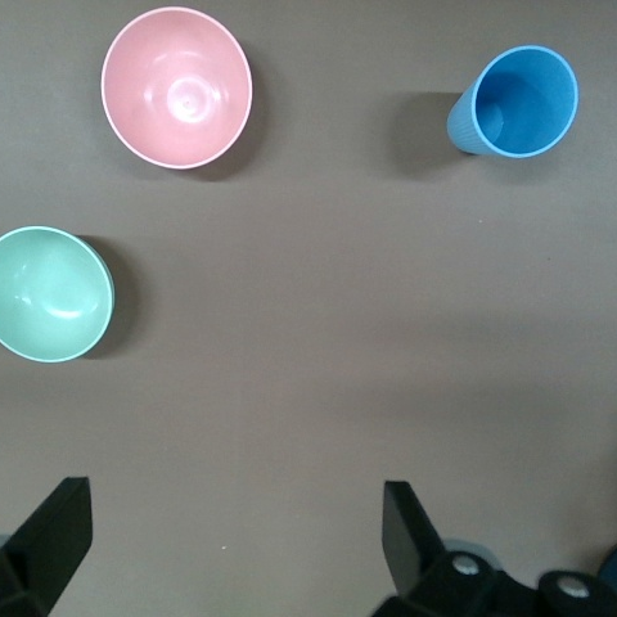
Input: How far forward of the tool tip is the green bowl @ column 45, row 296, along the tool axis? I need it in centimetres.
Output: 37.5 cm or so.
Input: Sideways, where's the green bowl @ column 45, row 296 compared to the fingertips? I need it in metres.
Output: Roughly 0.231 m to the left.
